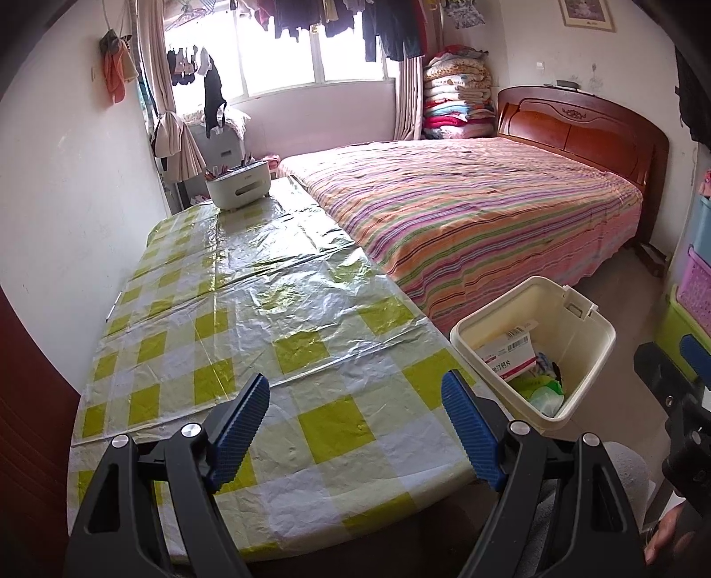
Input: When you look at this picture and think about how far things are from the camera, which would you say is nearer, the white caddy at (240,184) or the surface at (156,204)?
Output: The white caddy at (240,184), I think.
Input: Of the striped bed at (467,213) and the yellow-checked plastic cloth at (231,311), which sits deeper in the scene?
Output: The striped bed is the farther one.
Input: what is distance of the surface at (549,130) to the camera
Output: 146.6 centimetres.
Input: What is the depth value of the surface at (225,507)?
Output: I'd say 16.4 centimetres.
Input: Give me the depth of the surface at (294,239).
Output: The depth is 53.5 centimetres.
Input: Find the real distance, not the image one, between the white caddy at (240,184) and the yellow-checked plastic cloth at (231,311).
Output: Straight line: 53.5 centimetres.
